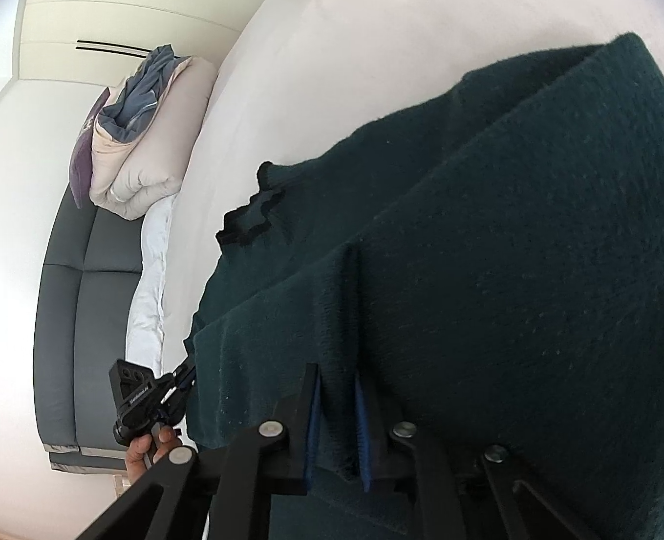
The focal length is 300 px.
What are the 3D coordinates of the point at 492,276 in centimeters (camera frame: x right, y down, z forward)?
(4.8, 0.1, 8.1)

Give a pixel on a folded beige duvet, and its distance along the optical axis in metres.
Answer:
[141,150], 0.897 metres

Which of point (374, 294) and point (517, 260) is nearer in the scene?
point (517, 260)

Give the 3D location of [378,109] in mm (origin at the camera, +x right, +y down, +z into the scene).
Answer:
(25, -87, 145)

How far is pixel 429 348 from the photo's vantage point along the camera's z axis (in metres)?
0.10

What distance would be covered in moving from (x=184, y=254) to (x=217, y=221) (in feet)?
0.92

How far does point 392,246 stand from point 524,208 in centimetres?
5.2

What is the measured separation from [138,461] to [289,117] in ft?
1.53

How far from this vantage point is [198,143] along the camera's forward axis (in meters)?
0.85

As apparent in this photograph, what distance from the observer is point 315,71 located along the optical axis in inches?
8.76

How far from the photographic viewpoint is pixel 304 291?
0.14 meters

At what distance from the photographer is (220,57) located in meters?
1.72

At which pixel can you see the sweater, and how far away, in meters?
[532,248], 0.071 meters

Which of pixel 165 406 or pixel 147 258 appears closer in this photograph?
pixel 165 406

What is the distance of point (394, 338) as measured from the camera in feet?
0.36

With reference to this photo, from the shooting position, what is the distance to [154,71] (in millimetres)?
882

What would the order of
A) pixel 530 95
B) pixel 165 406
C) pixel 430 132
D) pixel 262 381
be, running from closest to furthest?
1. pixel 530 95
2. pixel 430 132
3. pixel 262 381
4. pixel 165 406

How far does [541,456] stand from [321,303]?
0.10 m

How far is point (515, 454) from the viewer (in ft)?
0.21

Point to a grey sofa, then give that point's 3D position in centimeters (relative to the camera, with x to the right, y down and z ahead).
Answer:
(77, 297), at (-124.3, 10.6, 108.3)
